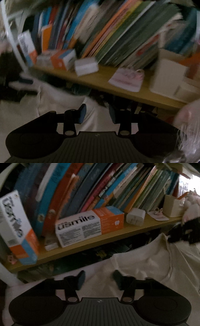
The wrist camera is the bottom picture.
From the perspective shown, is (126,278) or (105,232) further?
(105,232)

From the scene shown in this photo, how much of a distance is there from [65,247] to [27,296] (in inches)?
5.34

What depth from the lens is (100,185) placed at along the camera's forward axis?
16.9 centimetres

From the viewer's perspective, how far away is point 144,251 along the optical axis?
194 mm

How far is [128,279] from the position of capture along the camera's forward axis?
0.325ft

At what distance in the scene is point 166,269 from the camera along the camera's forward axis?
0.527 ft

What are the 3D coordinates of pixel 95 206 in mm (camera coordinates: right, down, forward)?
(-12, -100, 201)

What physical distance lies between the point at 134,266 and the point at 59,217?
190 mm

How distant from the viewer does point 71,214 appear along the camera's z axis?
193 millimetres

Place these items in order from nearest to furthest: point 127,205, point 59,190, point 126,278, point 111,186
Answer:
point 126,278 < point 59,190 < point 111,186 < point 127,205

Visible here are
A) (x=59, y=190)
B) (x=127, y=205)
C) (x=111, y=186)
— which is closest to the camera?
(x=59, y=190)

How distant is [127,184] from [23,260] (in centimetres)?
31.3

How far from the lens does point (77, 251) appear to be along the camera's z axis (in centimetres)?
18.8

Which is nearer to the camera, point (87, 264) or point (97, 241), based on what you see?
point (97, 241)

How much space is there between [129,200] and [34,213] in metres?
0.241

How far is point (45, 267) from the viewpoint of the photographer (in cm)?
22.5

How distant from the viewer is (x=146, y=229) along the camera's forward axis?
0.705 ft

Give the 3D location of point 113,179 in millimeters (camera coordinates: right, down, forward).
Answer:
(30, -156, 165)

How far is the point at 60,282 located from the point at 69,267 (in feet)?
0.542

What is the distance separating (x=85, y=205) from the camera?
0.632ft

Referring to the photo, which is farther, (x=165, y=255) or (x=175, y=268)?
(x=165, y=255)

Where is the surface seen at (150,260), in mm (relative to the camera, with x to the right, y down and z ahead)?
(109, 23, 182)

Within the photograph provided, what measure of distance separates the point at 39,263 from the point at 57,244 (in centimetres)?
6.0
